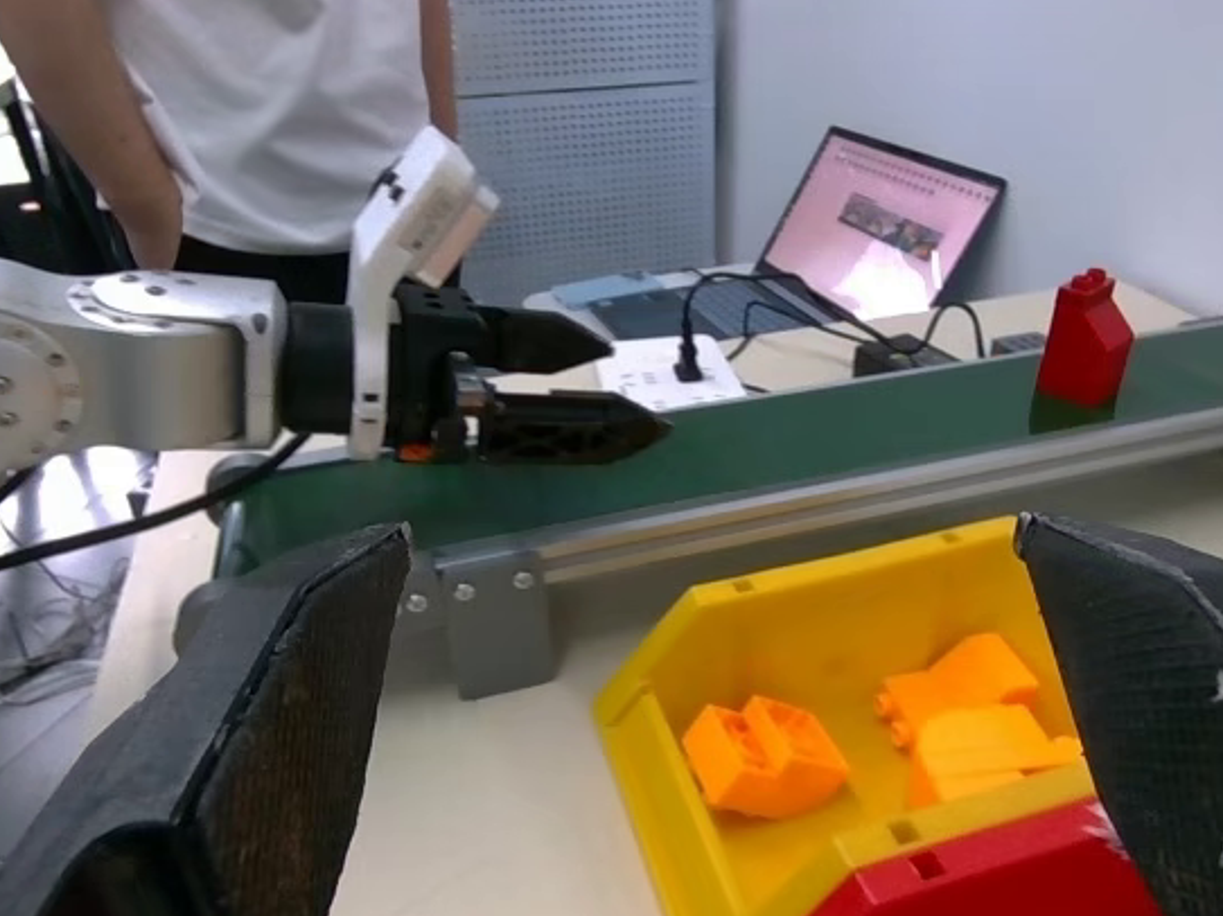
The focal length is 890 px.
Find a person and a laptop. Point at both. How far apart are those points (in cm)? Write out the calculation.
Person: at (256, 75), depth ≈ 86.4 cm
Laptop: at (878, 217), depth ≈ 110.6 cm
Gap in the image plane ≈ 68.1 cm
Depth gap = 110.6 - 86.4 = 24.2 cm
Total distance = √(gap in the image plane² + depth gap²) = √(68.1² + 24.2²) = 72.3 cm
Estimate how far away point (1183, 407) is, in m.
0.460
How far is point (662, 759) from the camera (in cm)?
30.1
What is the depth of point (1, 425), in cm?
28.1
